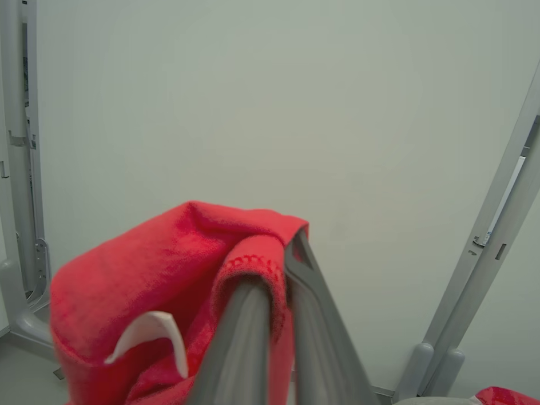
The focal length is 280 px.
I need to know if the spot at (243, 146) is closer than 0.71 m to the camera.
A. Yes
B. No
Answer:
A.
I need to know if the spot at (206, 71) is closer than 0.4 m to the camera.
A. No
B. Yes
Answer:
A.
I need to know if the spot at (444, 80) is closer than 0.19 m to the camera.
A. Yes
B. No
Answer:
B.
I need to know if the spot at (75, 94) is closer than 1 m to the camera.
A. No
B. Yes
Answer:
B.
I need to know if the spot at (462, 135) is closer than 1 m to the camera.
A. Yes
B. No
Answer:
A.
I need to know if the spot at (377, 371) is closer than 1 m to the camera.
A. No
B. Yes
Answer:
B.
